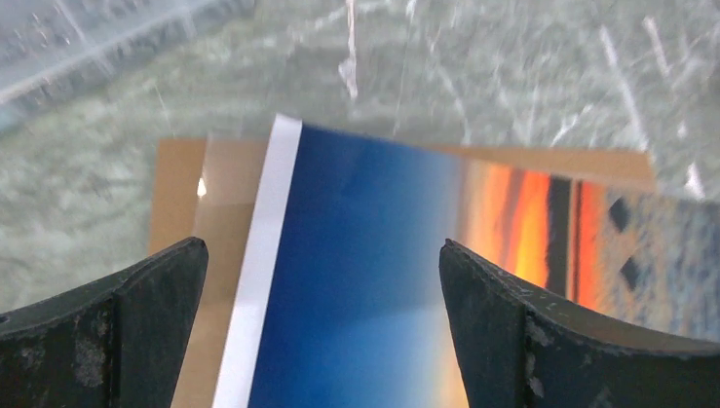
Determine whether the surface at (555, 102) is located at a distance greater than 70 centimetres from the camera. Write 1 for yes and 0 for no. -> 0
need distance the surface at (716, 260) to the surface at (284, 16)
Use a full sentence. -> The vector from the surface at (716, 260) to the surface at (284, 16) has a length of 30.7 centimetres.
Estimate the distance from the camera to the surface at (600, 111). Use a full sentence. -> In camera coordinates, the surface at (600, 111) has a depth of 28.7 centimetres.
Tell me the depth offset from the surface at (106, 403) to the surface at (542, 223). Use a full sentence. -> The depth of the surface at (542, 223) exceeds that of the surface at (106, 403) by 17.0 centimetres.
